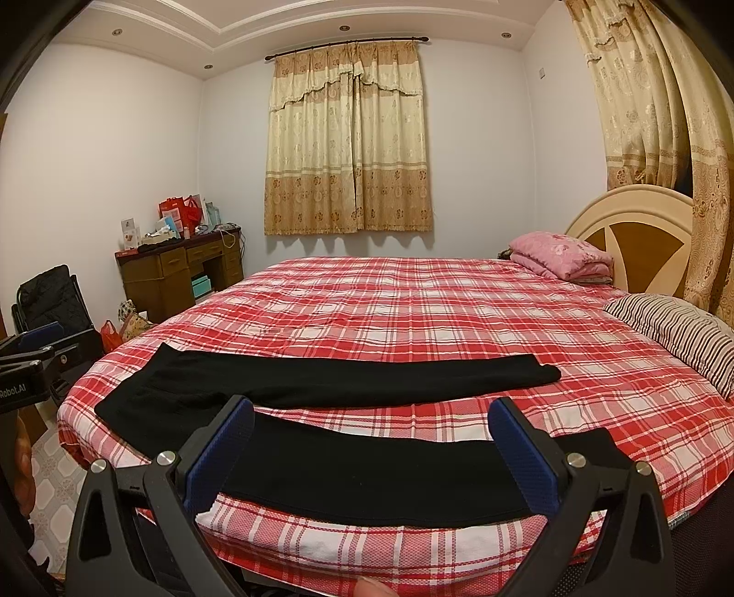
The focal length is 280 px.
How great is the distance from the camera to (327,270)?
1.352m

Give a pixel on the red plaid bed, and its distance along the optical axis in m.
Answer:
(413, 312), 0.800 m

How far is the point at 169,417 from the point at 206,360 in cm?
18.3

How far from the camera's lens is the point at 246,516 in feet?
0.825

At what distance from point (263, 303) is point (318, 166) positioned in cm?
186.3

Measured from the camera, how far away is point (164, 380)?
1.411ft

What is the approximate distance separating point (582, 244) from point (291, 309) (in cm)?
144.4

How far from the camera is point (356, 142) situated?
2.095 m

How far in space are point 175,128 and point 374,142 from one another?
2.076 metres

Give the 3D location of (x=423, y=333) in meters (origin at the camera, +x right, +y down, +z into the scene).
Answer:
(0.131, 0.041, 0.678)

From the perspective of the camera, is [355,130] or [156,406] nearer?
[156,406]

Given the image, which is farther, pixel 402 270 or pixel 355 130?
pixel 355 130

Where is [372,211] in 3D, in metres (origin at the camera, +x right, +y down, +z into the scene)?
(0.027, -0.904, 2.320)

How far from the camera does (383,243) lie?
2.464 m

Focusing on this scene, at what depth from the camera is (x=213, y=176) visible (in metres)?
2.390

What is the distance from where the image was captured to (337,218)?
2.379 m

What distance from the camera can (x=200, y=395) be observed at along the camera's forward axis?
40.8 centimetres

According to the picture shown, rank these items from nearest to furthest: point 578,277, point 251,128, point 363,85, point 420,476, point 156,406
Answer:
point 420,476
point 156,406
point 578,277
point 363,85
point 251,128
